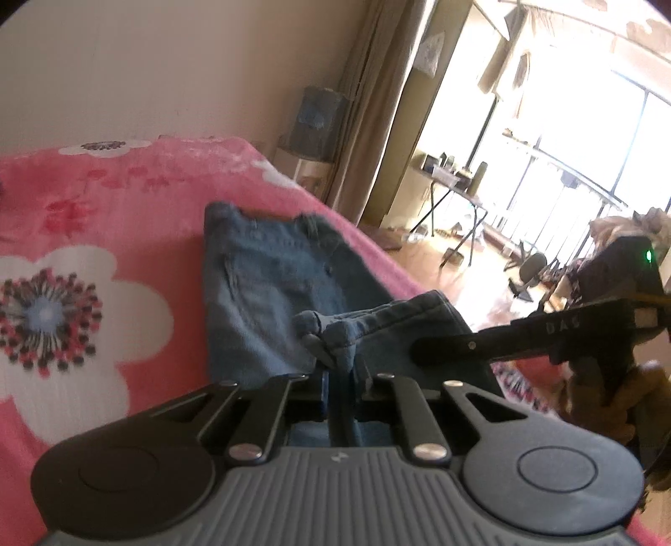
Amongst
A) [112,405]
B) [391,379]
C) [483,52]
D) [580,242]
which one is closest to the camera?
[391,379]

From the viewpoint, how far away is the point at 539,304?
5.072 ft

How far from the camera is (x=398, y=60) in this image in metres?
1.267

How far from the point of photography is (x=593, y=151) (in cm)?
179.2

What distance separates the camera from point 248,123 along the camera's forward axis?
1467mm

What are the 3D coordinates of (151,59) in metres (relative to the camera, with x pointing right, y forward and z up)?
(-0.858, 0.959, 1.052)

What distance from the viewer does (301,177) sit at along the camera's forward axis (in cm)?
157.6

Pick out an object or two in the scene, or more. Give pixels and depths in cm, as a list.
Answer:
- folding table (456, 185): 167.6 cm
- pink flowered blanket (105, 209): 34.7 cm

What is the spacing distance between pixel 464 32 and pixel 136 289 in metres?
2.064

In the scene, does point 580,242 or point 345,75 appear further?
point 580,242

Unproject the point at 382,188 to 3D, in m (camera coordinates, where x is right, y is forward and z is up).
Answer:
(0.261, 1.850, 0.618)

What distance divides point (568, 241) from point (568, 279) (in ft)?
3.667

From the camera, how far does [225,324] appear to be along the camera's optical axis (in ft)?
0.771

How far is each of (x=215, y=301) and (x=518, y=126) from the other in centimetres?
285.5

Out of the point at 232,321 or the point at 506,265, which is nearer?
the point at 232,321

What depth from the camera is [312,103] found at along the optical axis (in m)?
1.436

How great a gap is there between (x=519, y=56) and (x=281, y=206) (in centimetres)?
235.0

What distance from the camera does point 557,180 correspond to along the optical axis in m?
2.101
